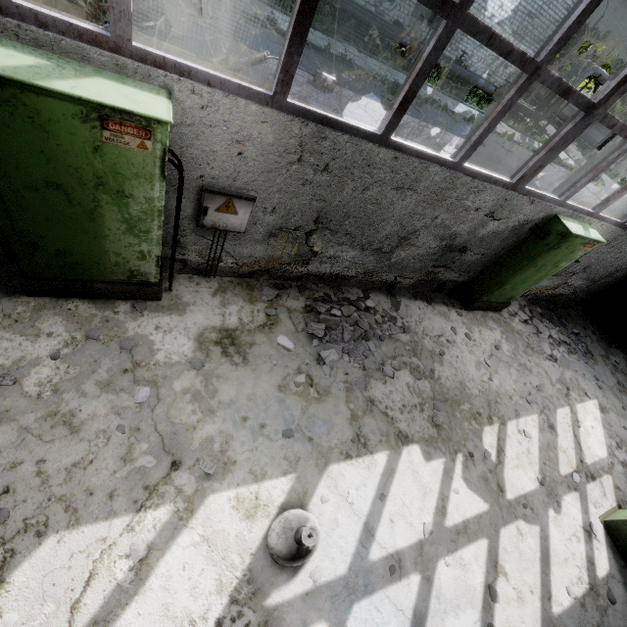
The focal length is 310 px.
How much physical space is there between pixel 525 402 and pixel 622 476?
8.07 feet

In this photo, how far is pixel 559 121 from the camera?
3903 cm

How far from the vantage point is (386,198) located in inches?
174

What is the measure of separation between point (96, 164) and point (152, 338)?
2092 mm

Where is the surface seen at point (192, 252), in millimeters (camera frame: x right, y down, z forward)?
(-1691, -856, 4383)

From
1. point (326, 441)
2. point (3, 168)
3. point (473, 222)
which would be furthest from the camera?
point (473, 222)

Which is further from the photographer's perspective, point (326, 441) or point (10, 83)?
point (326, 441)

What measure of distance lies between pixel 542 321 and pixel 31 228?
34.5 ft

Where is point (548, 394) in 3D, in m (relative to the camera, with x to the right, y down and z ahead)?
(5.14, 1.77, 6.87)

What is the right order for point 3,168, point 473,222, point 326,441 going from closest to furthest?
point 3,168 < point 326,441 < point 473,222

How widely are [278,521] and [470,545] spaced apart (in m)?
2.78

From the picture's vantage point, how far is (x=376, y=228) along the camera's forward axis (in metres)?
4.91

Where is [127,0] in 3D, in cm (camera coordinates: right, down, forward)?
(-133, -224, 224)

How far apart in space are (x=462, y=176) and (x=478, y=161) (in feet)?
44.6

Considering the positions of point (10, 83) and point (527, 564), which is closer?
point (10, 83)

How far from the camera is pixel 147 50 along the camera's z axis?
8.19 feet

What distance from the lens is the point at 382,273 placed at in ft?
19.9

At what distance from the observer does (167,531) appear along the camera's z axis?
304 cm

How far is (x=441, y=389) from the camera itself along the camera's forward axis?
5.61 meters

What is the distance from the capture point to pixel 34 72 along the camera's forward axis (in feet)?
7.04

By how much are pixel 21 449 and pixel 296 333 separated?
10.9ft

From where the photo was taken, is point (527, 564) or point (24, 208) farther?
point (527, 564)

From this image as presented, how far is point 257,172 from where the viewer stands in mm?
3594
